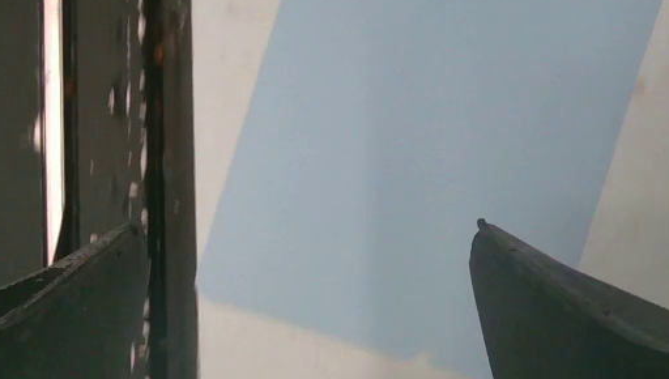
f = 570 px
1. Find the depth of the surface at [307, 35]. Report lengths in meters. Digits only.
0.330
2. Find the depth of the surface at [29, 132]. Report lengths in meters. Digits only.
0.318
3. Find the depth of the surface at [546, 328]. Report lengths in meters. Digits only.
0.102
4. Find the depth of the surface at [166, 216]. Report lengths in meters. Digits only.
0.337
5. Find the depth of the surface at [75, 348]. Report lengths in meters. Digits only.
0.100
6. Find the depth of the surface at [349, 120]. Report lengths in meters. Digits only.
0.335
